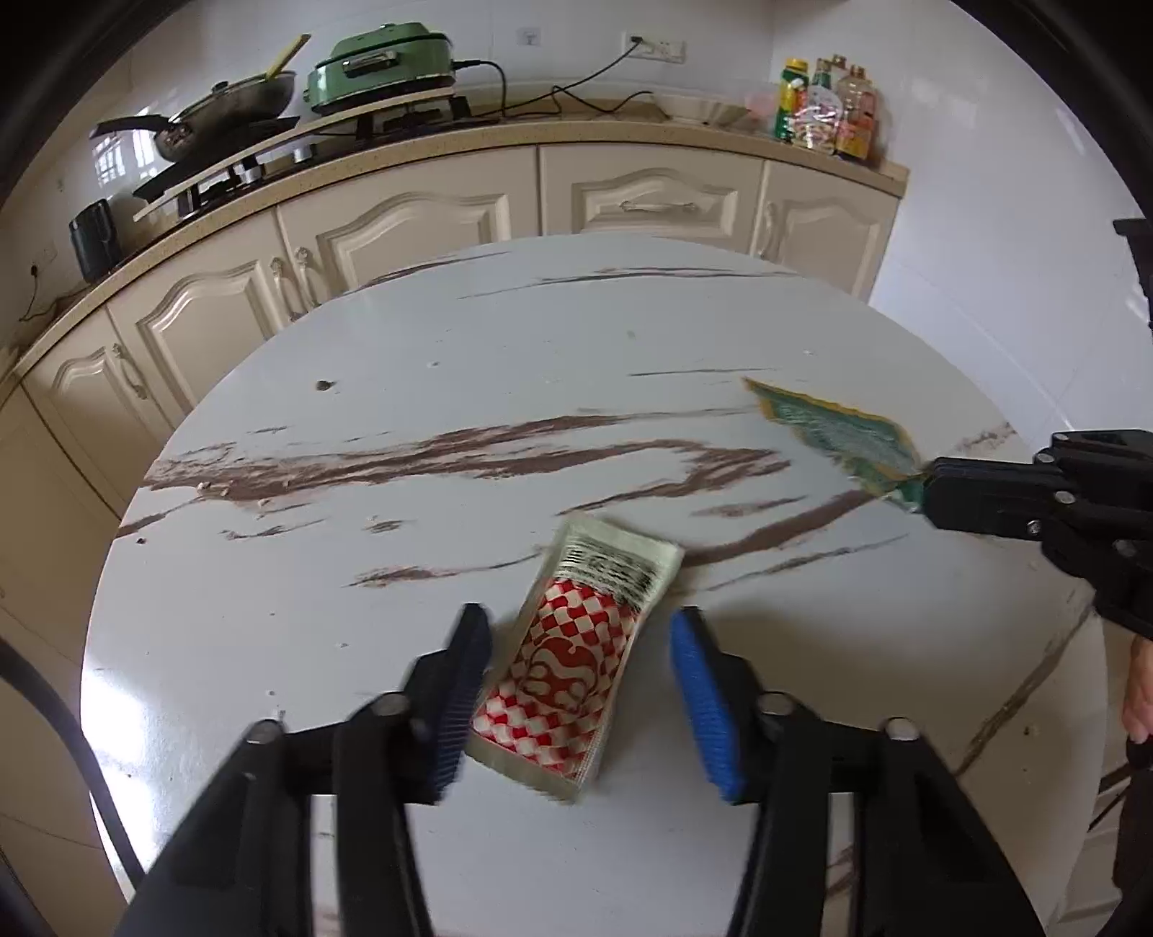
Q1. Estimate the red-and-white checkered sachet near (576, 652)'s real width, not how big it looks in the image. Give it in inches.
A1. 1.4 inches

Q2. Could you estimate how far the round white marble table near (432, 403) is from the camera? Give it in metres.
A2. 0.207 metres

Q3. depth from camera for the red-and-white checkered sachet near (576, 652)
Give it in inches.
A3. 5.0 inches

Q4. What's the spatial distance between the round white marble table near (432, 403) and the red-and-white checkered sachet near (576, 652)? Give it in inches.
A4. 5.4 inches

